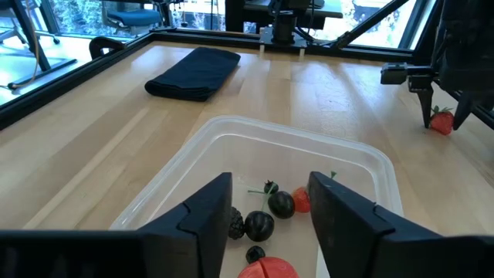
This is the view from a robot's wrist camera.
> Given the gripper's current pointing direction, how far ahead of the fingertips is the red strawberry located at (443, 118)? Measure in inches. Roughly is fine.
Approx. 11 in.
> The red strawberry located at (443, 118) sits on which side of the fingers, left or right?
Going by the photo, right.
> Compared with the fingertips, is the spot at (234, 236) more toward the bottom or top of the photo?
The spot at (234, 236) is closer to the bottom edge than the fingertips.
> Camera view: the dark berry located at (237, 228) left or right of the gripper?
That's left.
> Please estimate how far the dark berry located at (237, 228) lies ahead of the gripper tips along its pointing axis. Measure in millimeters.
The dark berry located at (237, 228): 85 mm.
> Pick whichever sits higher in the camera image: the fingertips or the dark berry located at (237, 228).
In the camera image, the fingertips appear higher than the dark berry located at (237, 228).
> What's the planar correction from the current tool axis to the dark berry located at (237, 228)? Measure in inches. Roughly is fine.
Go 1 in left and 4 in down.
